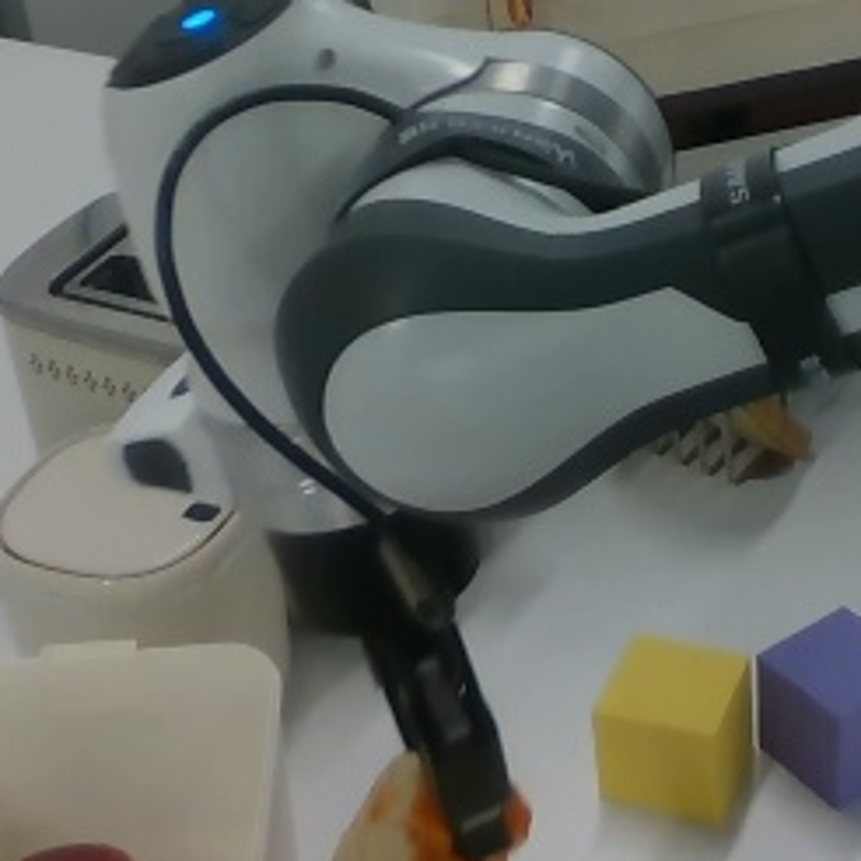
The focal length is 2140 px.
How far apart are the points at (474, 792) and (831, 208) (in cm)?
31.5
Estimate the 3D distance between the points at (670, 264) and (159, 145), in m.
0.180
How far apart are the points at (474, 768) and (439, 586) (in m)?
0.069
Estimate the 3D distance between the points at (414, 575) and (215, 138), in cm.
18.5
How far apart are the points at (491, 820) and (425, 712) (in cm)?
6.3
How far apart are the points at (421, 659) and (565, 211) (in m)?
0.232
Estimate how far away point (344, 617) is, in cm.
75.1
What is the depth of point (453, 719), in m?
0.753
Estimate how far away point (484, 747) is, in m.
0.751
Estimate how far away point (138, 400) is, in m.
0.776
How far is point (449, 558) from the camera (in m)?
0.753
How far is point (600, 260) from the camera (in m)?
0.563
